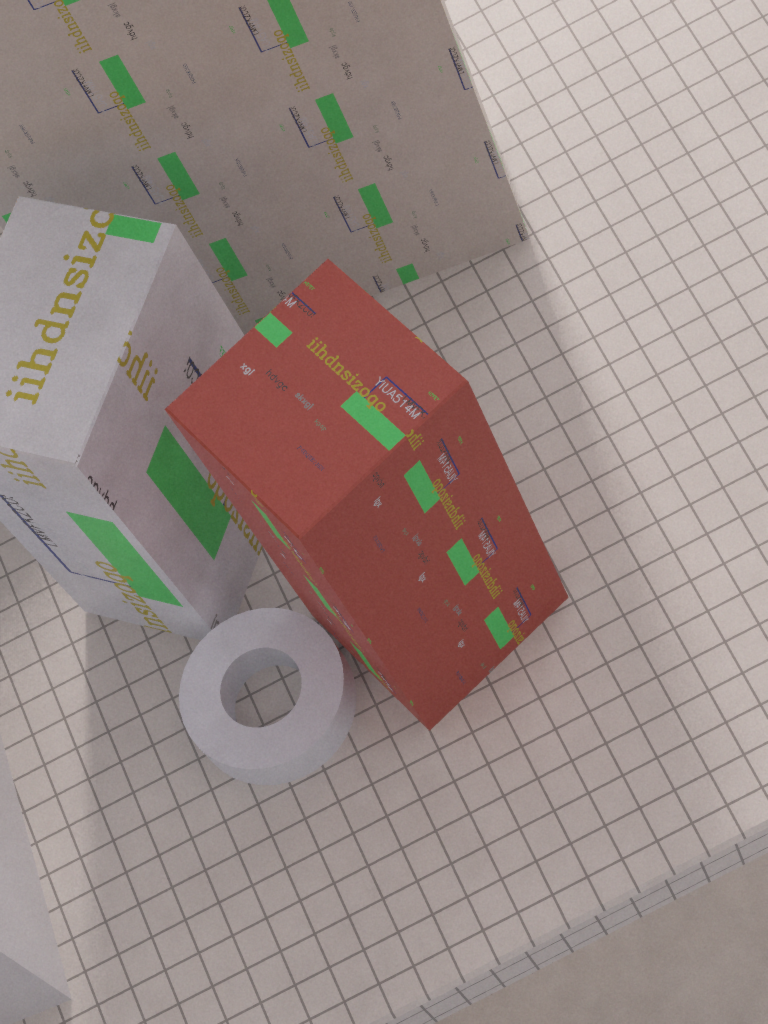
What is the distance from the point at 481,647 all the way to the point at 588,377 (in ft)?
0.42

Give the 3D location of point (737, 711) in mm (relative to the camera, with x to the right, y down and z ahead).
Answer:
(128, 72, 893)

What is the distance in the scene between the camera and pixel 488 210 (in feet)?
3.19

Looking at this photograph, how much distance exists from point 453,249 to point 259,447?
238mm

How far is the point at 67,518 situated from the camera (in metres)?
0.87

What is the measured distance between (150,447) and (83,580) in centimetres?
9.6

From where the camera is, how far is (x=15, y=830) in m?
0.93

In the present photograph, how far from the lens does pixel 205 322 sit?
87.9 centimetres

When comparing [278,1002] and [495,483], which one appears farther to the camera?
[278,1002]

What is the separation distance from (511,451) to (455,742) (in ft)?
0.40

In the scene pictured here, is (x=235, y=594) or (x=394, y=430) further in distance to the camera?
(x=235, y=594)

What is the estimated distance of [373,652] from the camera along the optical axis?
0.85m

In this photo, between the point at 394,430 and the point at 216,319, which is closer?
the point at 394,430

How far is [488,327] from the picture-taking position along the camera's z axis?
3.233ft

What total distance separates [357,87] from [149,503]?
0.17 metres

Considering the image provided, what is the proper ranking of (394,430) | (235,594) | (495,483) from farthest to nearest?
(235,594), (495,483), (394,430)

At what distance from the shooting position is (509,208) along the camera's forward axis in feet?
3.20

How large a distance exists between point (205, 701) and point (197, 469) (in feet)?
0.30

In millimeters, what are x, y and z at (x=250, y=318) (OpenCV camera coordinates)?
(-54, -78, 996)

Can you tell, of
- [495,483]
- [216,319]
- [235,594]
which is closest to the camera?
[495,483]

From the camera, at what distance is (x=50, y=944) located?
91.2 centimetres

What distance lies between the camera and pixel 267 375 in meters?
0.79

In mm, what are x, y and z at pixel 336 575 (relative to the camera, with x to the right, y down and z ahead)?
(-15, 20, 793)
